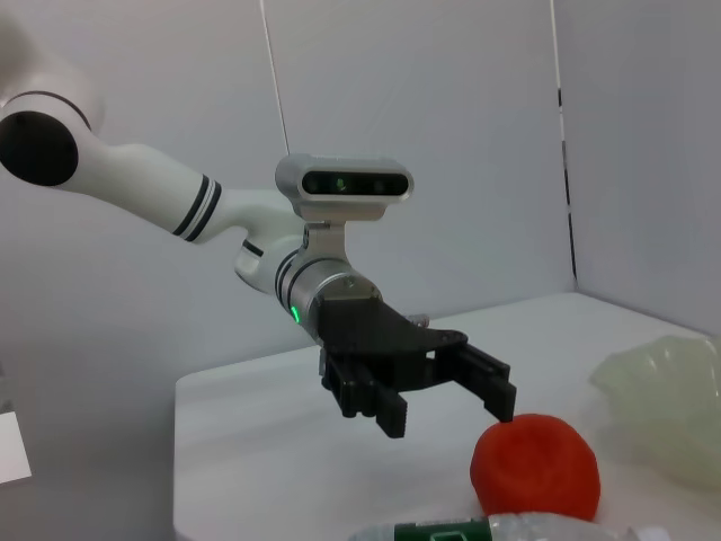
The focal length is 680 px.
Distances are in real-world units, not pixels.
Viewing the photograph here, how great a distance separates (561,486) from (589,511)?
0.025 meters

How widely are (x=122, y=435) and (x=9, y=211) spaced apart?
1.043ft

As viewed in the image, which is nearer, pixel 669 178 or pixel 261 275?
pixel 261 275

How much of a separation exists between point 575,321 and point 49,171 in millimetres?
650

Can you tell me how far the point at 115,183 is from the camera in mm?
535

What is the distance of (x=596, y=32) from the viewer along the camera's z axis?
2.858 ft

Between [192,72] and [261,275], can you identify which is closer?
[261,275]

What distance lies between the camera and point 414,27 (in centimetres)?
92.1

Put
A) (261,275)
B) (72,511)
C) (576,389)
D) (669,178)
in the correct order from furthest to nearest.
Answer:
(72,511) → (669,178) → (576,389) → (261,275)

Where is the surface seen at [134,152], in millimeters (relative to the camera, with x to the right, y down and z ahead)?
(-185, -94, 543)

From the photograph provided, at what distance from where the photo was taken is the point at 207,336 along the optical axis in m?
0.912

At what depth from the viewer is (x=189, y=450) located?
2.174 ft

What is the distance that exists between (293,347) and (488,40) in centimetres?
50.2

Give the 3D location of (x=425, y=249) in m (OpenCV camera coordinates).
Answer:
(0.082, -0.032, 0.980)

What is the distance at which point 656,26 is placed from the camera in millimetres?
764

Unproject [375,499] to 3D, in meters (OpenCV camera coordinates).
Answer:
(0.006, 0.175, 0.527)

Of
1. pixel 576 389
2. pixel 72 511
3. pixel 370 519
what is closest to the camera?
pixel 370 519

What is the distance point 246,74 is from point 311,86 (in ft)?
0.280

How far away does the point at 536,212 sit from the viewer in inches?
39.73

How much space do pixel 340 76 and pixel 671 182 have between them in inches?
17.07

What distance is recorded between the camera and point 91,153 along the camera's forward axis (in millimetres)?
521

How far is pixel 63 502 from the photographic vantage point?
0.905 meters

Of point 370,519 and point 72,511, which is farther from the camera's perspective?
point 72,511
